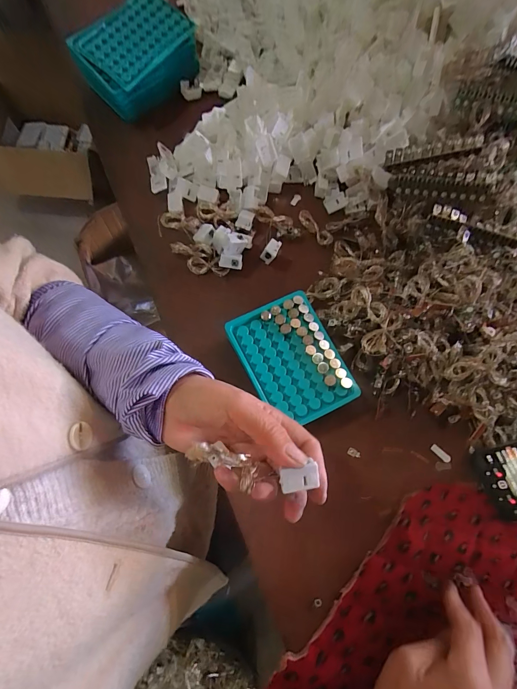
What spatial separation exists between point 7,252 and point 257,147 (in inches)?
11.70

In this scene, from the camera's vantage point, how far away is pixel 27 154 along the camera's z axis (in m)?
1.30

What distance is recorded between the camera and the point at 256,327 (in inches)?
13.85

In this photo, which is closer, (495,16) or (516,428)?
(516,428)

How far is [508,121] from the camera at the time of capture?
0.44 metres

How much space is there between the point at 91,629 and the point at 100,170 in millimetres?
1459

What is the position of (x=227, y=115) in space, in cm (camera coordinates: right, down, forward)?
(-4.1, -28.7, 48.2)

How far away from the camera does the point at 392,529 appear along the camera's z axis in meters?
0.30

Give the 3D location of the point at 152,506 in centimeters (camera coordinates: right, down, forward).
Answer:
(-10.1, 15.9, 28.1)

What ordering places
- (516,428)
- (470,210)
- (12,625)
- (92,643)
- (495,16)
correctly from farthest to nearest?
(495,16) > (470,210) > (516,428) > (92,643) > (12,625)

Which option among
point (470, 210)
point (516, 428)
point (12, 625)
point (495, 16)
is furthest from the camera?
point (495, 16)

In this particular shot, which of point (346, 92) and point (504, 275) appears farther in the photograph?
point (346, 92)

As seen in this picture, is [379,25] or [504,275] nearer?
[504,275]

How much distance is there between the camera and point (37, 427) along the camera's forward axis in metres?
0.21

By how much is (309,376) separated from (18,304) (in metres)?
0.28

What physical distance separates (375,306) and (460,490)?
21.4cm

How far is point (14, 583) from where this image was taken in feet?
0.52

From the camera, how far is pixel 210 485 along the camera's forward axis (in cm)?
44.1

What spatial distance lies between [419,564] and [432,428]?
14.3cm

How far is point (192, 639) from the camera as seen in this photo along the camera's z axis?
0.66m

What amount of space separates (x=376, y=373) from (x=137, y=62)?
0.49 metres

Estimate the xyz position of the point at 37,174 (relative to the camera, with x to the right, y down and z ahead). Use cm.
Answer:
(-82.0, -59.4, 131.3)

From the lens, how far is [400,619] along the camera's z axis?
266mm
